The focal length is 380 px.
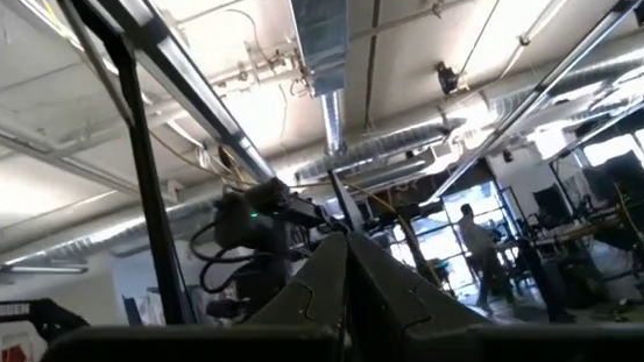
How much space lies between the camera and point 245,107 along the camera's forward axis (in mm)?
3535

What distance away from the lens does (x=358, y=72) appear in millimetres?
3728

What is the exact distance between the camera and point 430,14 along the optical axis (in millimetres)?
3260

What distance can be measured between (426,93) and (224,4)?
2779 mm

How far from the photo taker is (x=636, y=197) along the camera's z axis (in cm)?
380.6

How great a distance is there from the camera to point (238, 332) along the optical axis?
3.4 cm

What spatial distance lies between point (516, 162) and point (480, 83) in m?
1.293

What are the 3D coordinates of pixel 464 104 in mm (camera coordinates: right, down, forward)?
(1734, -940, 4643)

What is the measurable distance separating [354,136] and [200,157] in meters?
1.927

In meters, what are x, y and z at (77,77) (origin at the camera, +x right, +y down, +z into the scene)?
(-1.783, -0.755, 2.673)

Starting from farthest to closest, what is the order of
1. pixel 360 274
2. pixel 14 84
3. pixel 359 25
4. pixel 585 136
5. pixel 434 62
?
pixel 585 136
pixel 434 62
pixel 359 25
pixel 14 84
pixel 360 274

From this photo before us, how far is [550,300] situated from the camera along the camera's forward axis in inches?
171.31

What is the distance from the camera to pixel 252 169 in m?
3.557

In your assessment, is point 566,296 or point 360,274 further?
point 566,296

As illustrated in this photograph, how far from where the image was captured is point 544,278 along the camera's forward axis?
446.6 cm

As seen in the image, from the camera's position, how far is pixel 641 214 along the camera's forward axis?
3788 millimetres

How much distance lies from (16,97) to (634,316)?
5508 millimetres

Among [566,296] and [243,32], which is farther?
[566,296]

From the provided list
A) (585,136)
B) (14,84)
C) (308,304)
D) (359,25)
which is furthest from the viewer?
(585,136)

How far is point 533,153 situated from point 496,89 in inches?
47.41

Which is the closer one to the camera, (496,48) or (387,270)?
(387,270)

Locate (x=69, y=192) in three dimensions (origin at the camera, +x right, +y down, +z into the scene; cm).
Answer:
(-275.3, 12.7, 399.3)

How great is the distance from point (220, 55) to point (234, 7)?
45.8cm
